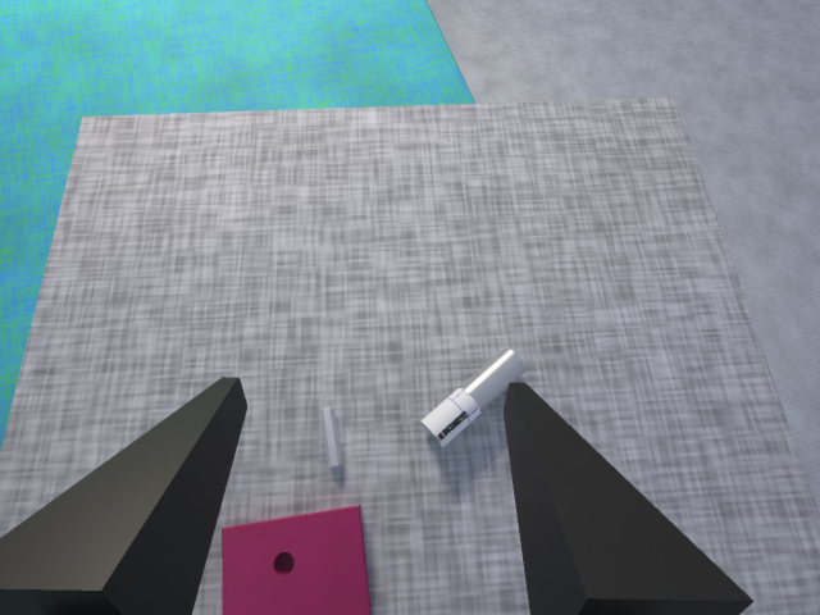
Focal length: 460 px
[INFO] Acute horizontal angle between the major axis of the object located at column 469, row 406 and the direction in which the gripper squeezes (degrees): 42
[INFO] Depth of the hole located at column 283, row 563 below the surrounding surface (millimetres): 8
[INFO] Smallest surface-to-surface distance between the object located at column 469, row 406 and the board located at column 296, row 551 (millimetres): 52
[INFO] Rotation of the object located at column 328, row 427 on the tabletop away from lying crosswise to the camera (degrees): 78
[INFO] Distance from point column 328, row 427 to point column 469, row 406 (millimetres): 78
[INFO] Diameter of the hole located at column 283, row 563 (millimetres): 10
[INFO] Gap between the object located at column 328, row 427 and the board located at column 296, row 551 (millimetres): 21
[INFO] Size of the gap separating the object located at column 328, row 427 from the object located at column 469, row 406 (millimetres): 46
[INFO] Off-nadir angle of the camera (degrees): 21
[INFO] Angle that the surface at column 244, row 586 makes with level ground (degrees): 0
